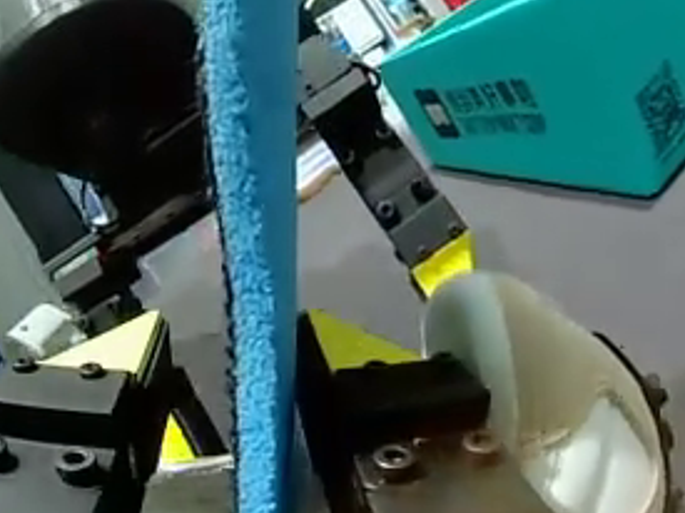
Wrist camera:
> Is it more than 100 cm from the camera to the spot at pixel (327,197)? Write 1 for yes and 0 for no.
0
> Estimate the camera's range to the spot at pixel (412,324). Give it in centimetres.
35.2
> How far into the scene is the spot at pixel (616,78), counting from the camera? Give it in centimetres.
26.3
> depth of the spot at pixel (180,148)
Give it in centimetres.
16.7
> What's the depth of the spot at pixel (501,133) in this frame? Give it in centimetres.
41.1
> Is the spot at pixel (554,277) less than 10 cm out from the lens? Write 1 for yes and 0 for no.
0
